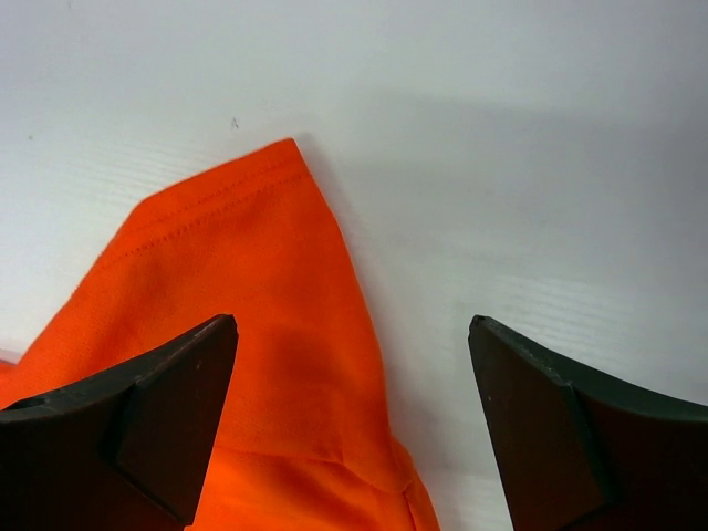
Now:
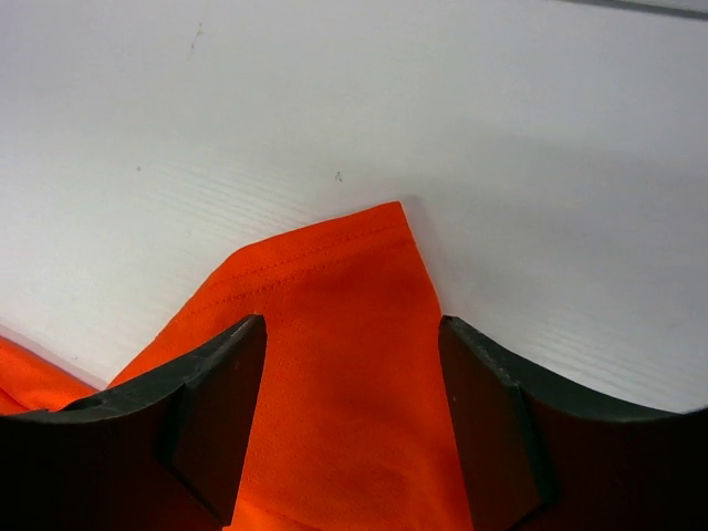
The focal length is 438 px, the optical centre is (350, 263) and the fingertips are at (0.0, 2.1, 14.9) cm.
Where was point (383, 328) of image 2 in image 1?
[290, 260]
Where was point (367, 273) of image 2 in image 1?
[269, 209]
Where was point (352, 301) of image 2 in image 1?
[258, 238]
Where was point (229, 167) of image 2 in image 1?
[124, 125]
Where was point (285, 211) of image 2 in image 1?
[186, 163]
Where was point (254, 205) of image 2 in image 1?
[155, 160]
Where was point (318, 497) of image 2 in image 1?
[250, 425]
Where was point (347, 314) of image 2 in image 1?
[256, 251]
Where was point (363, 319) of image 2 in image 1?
[271, 254]
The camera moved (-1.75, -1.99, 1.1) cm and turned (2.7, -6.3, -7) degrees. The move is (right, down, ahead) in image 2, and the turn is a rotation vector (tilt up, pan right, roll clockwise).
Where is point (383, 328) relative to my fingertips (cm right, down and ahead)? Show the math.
Match in image 1: (290, 260)
Lens distortion: small
Corrected for the turn = (290, 260) rotated by (-2.7, 6.3, 7) degrees = (338, 276)
Parallax in y = 276 − 328 = -52 px
Pixels from centre = 276 − 263 = 13 px
Depth = (focal length × move down − pixels from centre × move ahead) ÷ parallax = (438 × (-1.99) − 13 × 1.1) ÷ (-52) = (-871.62 − 14.3) ÷ (-52) = -885.92 ÷ (-52) = 17.0 cm
Right of the camera = (x − centre x) × depth ÷ focal length = (383 − 350) × 17.0 ÷ 438 = 1.3 cm
Down from the camera = (y − centre y) × depth ÷ focal length = (328 − 263) × 17.0 ÷ 438 = 2.5 cm
Offset = (right, down, depth) − fingertips = (1.3, 2.5, 17.0) − (0.0, 2.1, 14.9) = (1.3, 0.4, 2.1) cm
Between the fingers? no
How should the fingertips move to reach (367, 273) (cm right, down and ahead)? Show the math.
Match in image 1: (269, 209)
Lens distortion: small
Corrected for the turn = (269, 209) rotated by (-2.7, 6.3, 7) degrees = (324, 224)
Parallax in y = 224 − 273 = -49 px
Pixels from centre = 224 − 263 = -39 px
Depth = (focal length × move down − pixels from centre × move ahead) ÷ parallax = (438 × (-1.99) − (-39) × 1.1) ÷ (-49) = (-871.62 − (-42.9)) ÷ (-49) = -828.72 ÷ (-49) = 16.9 cm
Right of the camera = (x − centre x) × depth ÷ focal length = (367 − 350) × 16.9 ÷ 438 = 0.7 cm
Down from the camera = (y − centre y) × depth ÷ focal length = (273 − 263) × 16.9 ÷ 438 = 0.4 cm
Offset = (right, down, depth) − fingertips = (0.7, 0.4, 16.9) − (0.0, 2.1, 14.9) = (0.7, -1.7, 2.0) cm
Between the fingers? no
